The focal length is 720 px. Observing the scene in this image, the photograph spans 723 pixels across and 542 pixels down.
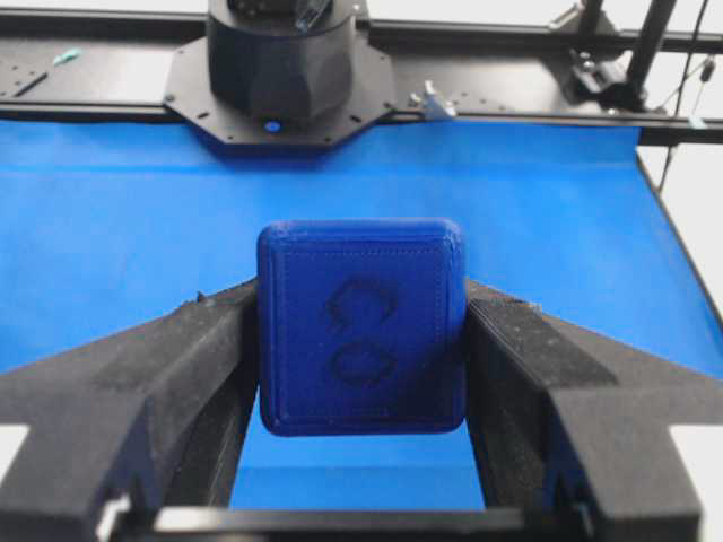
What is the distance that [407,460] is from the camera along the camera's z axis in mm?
415

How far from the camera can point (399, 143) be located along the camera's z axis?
23.75 inches

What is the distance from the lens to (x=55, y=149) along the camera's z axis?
0.581 metres

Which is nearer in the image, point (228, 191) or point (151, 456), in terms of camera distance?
point (151, 456)

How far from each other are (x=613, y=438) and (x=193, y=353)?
6.0 centimetres

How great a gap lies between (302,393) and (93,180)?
1.567ft

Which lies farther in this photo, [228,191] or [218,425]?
[228,191]

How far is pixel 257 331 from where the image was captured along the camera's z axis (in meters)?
0.142

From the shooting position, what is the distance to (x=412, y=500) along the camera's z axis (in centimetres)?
39.8

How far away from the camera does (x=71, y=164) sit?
1.881 ft

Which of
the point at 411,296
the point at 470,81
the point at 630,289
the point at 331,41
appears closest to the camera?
the point at 411,296

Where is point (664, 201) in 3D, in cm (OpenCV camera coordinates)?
(25.9, -5.3, 58.9)

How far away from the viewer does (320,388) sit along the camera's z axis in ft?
0.445

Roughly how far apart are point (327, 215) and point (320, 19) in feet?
0.507

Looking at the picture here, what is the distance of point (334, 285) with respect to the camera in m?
0.133

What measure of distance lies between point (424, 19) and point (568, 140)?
23.8 cm

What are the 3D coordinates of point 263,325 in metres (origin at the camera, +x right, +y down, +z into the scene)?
(-0.016, 0.011, 0.136)

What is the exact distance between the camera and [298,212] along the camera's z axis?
552 mm

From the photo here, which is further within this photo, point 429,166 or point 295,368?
point 429,166

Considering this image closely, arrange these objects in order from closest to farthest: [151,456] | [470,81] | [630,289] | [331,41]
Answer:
[151,456] < [630,289] < [331,41] < [470,81]

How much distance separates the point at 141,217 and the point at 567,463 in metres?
0.488

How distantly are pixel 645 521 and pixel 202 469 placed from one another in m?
0.075

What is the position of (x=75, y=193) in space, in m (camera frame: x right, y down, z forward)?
(-0.211, -0.056, 0.552)
